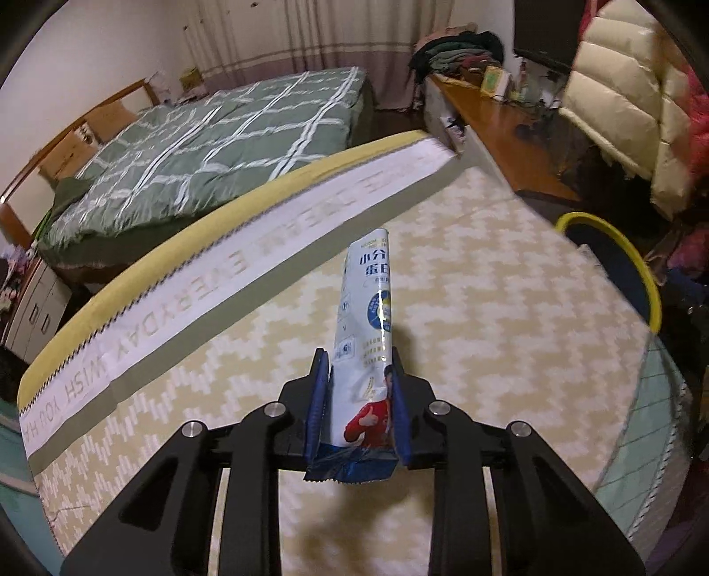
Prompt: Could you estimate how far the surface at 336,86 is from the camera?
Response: 114.2 cm

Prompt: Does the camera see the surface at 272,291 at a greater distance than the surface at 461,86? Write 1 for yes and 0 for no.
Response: 0

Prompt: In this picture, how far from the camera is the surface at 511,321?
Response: 17.2 cm

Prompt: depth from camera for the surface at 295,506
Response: 11.3 cm

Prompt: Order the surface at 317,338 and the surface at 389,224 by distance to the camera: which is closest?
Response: the surface at 317,338

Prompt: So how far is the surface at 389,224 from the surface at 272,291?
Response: 11.5 cm

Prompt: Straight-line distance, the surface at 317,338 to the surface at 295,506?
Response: 10.7 cm

